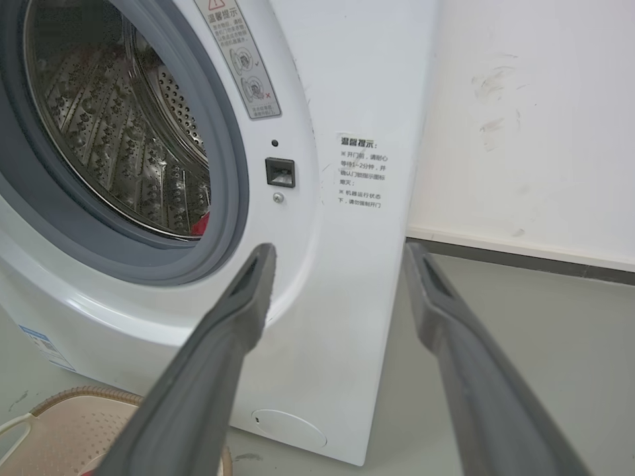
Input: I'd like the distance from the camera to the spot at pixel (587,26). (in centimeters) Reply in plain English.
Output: 53.6 cm or so.
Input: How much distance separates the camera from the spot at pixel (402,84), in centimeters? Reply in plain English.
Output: It's about 17.2 cm away.
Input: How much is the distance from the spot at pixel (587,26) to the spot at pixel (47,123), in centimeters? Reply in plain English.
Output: 87.6 cm or so.
